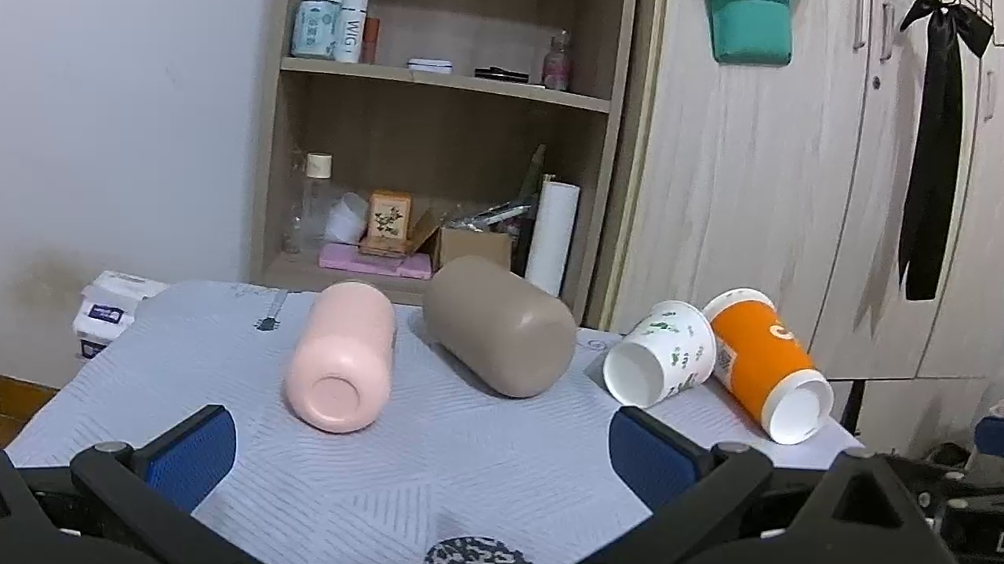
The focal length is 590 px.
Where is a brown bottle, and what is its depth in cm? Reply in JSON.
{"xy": [502, 326], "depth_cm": 38.4}
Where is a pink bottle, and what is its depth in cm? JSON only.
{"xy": [340, 365], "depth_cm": 31.5}
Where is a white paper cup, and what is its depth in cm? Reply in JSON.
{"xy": [667, 354], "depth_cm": 39.4}
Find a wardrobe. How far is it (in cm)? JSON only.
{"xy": [768, 178], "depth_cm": 73.7}
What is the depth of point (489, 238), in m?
0.95
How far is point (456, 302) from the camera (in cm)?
42.5
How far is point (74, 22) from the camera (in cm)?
104.2
